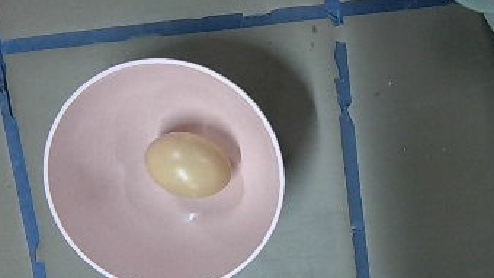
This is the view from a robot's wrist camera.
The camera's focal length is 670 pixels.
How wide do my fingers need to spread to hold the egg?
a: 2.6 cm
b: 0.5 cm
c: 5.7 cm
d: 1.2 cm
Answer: c: 5.7 cm
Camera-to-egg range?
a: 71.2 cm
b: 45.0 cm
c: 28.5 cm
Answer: b: 45.0 cm
